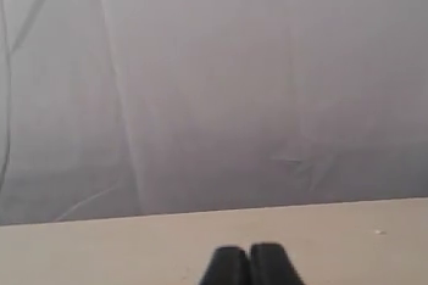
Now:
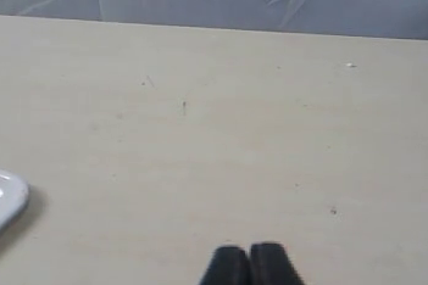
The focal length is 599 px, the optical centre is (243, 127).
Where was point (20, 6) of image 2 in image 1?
[65, 206]
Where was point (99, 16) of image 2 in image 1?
[138, 206]
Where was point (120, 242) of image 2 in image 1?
out of view
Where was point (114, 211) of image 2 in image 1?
out of view
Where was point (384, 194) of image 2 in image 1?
out of view
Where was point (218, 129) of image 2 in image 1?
out of view
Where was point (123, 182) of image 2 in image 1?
out of view
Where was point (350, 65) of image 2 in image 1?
[379, 232]
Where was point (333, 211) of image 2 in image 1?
out of view
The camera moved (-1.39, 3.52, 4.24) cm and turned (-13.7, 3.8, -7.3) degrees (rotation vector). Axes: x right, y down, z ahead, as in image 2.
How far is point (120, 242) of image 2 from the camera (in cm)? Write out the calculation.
Match in image 1: out of view, so can't triangulate
Depth ≈ 38.1 cm
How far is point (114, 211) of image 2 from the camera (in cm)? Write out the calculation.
Match in image 1: out of view, so can't triangulate
Depth ≈ 40.7 cm
